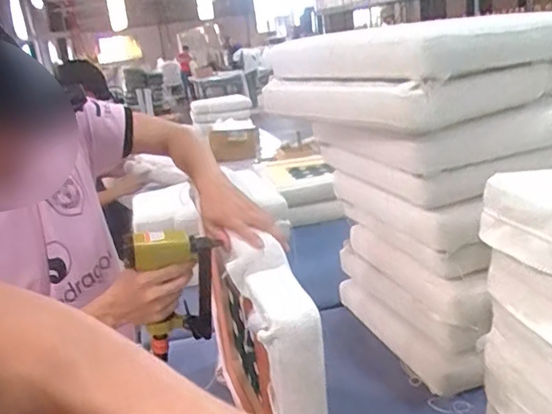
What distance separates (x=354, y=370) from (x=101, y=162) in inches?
27.31

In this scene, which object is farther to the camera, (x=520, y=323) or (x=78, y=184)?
(x=78, y=184)

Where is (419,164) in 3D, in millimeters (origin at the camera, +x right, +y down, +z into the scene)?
(266, -79, 1058)

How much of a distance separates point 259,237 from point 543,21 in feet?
2.269

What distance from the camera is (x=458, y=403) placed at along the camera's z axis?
113.1cm

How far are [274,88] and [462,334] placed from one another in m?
0.657

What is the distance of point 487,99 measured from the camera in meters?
1.032

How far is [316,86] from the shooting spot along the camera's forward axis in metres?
1.114

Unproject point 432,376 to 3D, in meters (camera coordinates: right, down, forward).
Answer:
(0.329, 0.356, 1.178)

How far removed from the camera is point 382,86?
0.962 meters

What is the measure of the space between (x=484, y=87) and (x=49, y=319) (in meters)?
0.903

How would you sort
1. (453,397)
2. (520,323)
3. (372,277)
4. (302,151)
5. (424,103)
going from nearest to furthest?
(520,323) < (424,103) < (453,397) < (372,277) < (302,151)

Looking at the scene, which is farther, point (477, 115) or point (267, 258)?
point (477, 115)

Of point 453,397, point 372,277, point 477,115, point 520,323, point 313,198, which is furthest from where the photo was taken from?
point 313,198

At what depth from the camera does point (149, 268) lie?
819 millimetres

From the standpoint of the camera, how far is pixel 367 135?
3.603 ft

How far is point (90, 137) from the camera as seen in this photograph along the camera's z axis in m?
0.941

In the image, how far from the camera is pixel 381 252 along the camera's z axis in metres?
1.323

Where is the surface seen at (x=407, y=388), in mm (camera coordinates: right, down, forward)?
(280, 389, 1196)

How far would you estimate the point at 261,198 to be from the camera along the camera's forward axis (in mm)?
1869

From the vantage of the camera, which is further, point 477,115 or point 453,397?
point 453,397

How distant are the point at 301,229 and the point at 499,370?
4.301ft

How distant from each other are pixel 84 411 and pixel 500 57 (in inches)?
37.29
